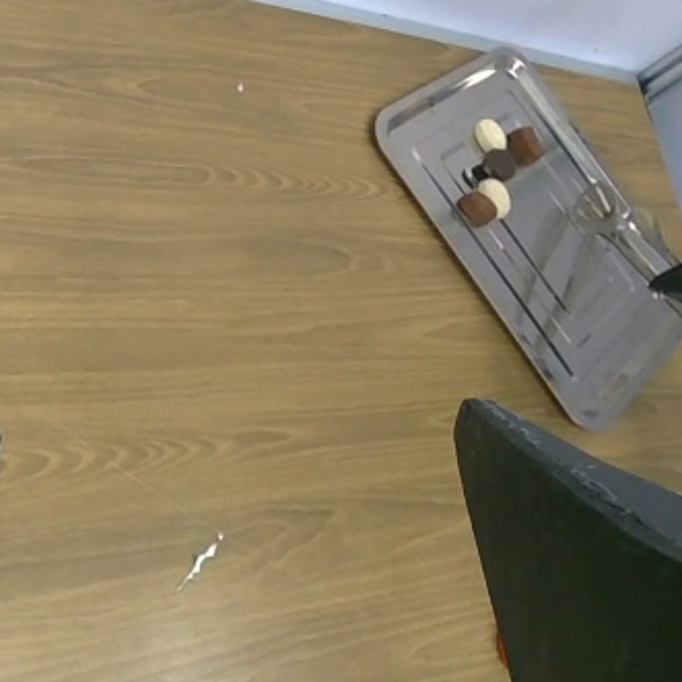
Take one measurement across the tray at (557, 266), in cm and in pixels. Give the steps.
True size ≈ 35.2 cm
Opposite edges: (440, 80), (650, 378)
Size in pixels = √((650 − 440)² + (378 − 80)²) = 365 px
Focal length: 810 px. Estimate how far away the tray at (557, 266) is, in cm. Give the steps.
Distance = focal length × true size ÷ size in pixels = 810 × 35.2 ÷ 365 = 78.1 cm
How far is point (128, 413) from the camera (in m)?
0.543
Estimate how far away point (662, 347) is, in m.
0.792
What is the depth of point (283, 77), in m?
0.707
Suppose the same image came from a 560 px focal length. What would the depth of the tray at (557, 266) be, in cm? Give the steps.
Distance = focal length × true size ÷ size in pixels = 560 × 35.2 ÷ 365 = 54.0 cm
